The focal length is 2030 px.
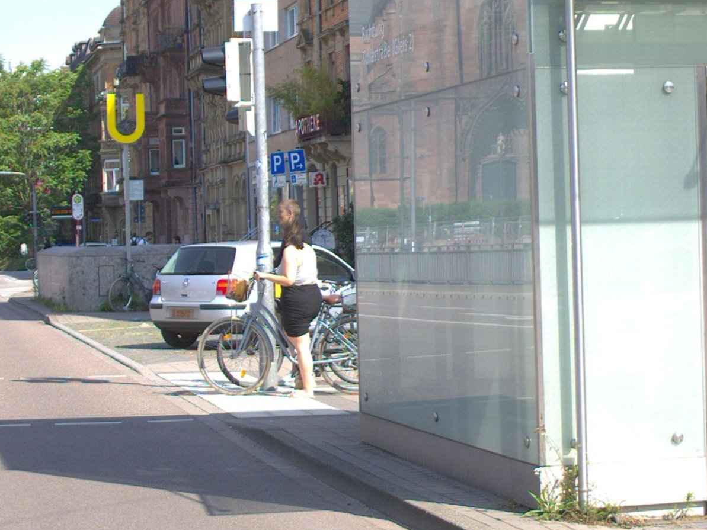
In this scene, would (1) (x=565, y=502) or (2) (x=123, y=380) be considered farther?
(2) (x=123, y=380)

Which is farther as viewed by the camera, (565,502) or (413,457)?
(413,457)

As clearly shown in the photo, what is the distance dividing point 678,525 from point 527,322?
1217 millimetres

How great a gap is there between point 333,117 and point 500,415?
5787 cm

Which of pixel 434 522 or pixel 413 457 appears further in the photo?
pixel 413 457

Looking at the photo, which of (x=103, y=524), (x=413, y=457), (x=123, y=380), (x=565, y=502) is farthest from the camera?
(x=123, y=380)

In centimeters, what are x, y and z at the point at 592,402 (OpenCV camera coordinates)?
(112, 64, 956)

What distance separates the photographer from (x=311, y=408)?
16798 mm

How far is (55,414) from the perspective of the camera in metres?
16.7

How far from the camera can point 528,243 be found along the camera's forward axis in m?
9.90

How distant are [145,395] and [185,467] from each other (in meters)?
6.02

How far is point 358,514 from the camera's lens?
1066cm

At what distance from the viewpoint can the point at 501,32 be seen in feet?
33.8

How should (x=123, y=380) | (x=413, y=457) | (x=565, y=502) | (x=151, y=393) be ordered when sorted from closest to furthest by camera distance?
(x=565, y=502)
(x=413, y=457)
(x=151, y=393)
(x=123, y=380)

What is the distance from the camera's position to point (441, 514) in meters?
9.91

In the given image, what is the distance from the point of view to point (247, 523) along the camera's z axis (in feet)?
33.9

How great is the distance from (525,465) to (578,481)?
510 mm

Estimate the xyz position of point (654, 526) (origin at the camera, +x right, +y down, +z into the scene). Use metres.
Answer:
(1.43, 1.24, 9.70)

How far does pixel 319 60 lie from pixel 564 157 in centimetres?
6549

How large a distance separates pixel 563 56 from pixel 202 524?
9.92 ft

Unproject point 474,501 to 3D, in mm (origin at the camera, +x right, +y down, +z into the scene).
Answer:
(612, 1190, 10289)

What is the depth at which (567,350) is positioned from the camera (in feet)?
31.4

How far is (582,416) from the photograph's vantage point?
9.57 metres
